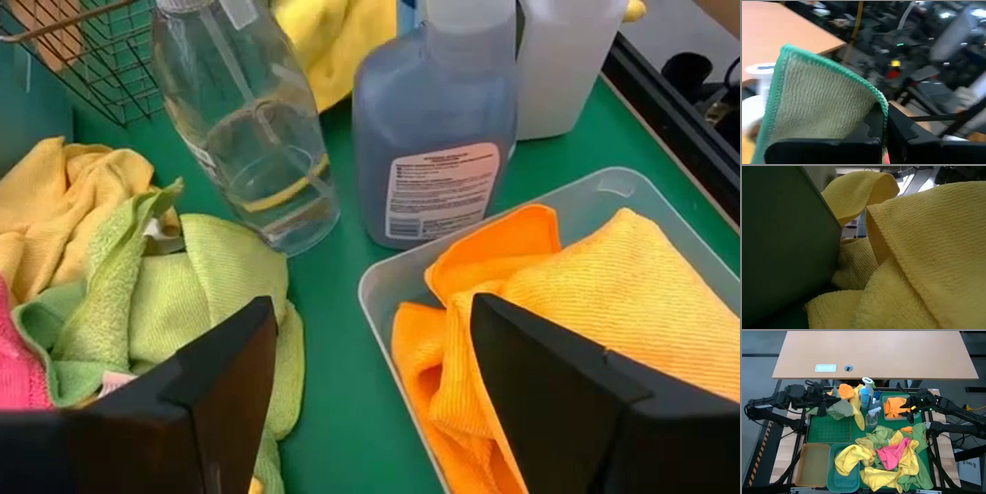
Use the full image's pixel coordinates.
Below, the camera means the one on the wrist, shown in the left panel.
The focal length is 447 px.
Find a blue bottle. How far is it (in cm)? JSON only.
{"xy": [432, 137], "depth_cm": 23.2}
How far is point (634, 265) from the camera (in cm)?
21.1
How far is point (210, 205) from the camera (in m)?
0.386
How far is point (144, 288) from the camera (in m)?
0.287
